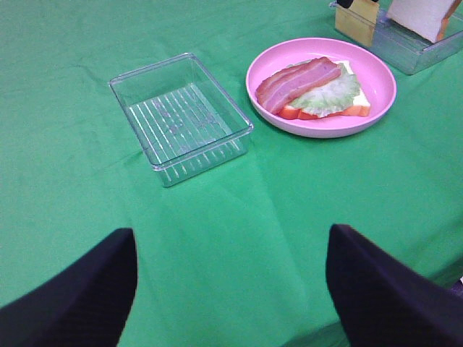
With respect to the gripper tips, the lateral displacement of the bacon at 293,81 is 3.8in to the right.
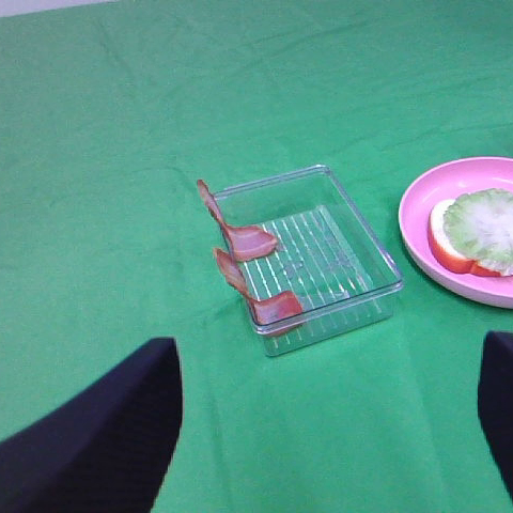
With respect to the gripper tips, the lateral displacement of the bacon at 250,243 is 3.0in to the left.
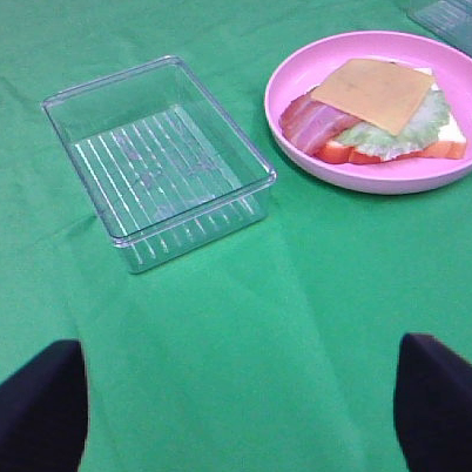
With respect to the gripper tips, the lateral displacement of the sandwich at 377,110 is 5.0in to the right.
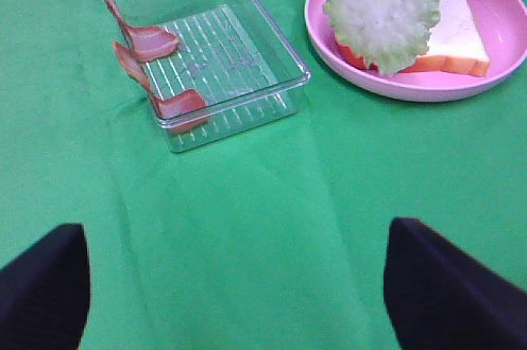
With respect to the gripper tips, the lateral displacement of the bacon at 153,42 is 3.0in to the left.
